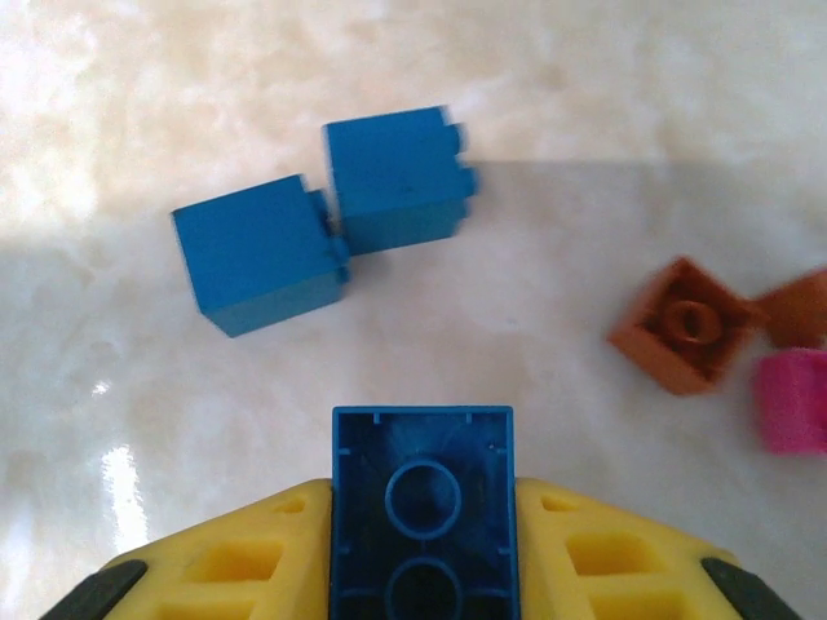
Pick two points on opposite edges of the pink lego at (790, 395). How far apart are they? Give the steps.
Physical size ≈ 3.2 cm
Edge pixels: (790, 349), (790, 452)
Apparent size = 452 − 349 = 103 px
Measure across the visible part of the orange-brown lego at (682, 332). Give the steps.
Physical size ≈ 3.5 cm
Edge pixels: (651, 374), (720, 284)
Apparent size = √((720 − 651)² + (374 − 284)²) = 113 px
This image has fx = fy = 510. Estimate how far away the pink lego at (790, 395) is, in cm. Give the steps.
Depth = focal length × physical size / apparent size = 510 × 3.2 / 103 = 15.8 cm
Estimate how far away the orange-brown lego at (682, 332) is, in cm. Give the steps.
Depth = focal length × physical size / apparent size = 510 × 3.5 / 113 = 15.8 cm
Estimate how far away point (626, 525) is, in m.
0.073
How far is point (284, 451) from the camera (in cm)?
15.7
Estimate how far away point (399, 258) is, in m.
0.177
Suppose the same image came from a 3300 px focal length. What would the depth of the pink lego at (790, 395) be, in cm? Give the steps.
Depth = focal length × physical size / apparent size = 3300 × 3.2 / 103 = 102.5 cm
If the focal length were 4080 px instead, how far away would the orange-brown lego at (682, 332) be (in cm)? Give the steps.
Depth = focal length × physical size / apparent size = 4080 × 3.5 / 113 = 126.4 cm
